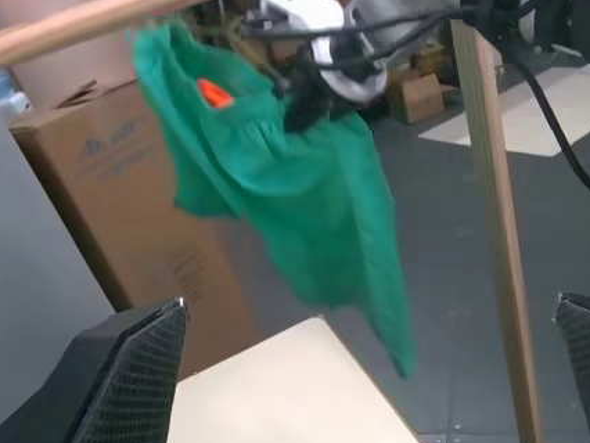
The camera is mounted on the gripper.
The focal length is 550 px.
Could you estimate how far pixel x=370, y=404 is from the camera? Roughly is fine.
43 cm
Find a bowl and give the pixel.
not in frame
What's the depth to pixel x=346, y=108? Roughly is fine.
39 cm
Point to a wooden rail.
x=51, y=28
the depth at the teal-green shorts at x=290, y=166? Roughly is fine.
42 cm
